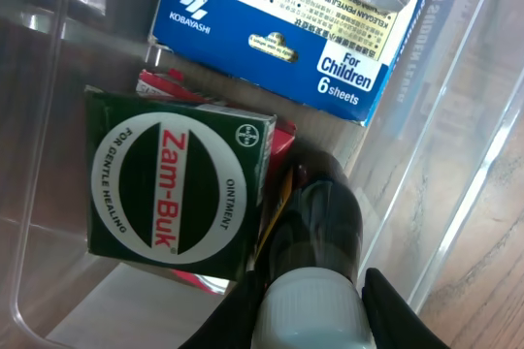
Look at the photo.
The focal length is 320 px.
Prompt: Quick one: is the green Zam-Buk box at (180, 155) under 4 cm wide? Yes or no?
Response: no

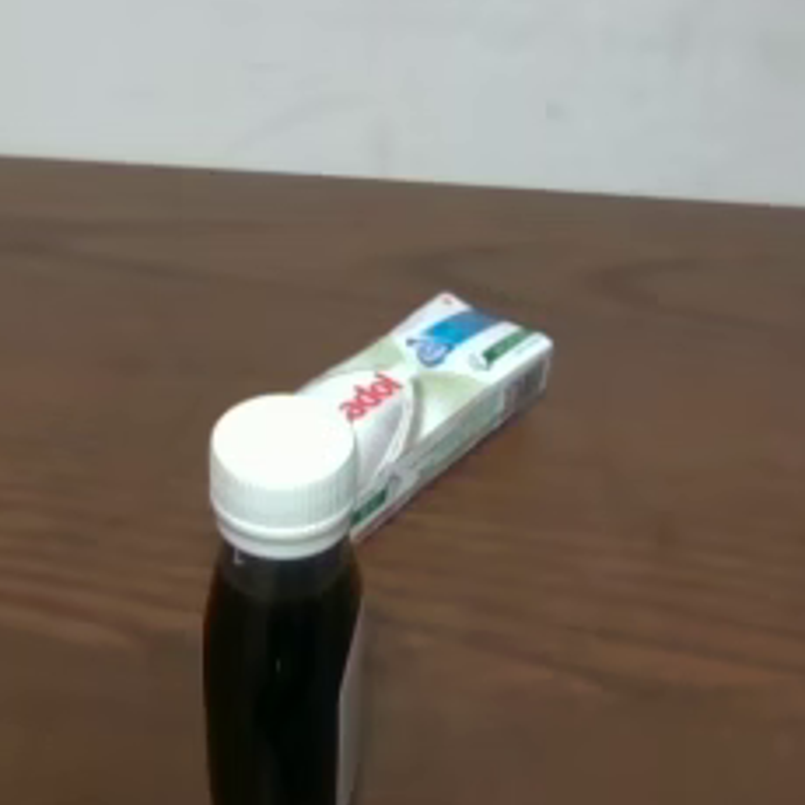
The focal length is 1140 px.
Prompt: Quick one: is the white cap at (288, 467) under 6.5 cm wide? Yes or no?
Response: yes

